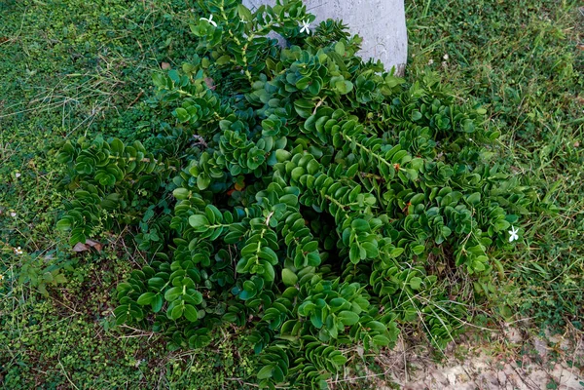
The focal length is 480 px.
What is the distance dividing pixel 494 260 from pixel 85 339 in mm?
2251

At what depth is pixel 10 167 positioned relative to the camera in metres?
3.15

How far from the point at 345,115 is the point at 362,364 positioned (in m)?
1.25

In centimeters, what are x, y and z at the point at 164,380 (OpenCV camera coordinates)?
(-64, 93, 241)

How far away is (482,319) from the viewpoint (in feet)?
8.54

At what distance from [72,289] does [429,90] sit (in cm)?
229

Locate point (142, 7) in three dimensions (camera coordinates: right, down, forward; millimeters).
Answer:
(-1202, -1508, 3865)

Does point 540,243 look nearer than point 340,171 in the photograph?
No

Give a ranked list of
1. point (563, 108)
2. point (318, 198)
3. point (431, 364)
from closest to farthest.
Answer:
point (318, 198) < point (431, 364) < point (563, 108)

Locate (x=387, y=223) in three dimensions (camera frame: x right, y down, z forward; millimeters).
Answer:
(446, 133, 2232)

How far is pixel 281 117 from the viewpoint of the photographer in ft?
7.31

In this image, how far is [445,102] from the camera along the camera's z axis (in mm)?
2648

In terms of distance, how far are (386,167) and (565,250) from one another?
1439 mm

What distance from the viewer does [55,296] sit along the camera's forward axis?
8.85 feet

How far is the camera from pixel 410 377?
2434mm

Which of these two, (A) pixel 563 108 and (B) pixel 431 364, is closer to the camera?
(B) pixel 431 364

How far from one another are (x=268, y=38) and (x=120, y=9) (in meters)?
1.91

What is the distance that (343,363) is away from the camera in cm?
194

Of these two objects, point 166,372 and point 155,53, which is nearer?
point 166,372

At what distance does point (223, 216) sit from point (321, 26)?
3.82ft

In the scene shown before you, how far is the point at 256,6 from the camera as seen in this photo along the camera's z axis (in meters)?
2.78

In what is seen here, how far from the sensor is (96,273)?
2.74 meters

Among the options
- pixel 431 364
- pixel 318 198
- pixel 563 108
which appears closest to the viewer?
pixel 318 198
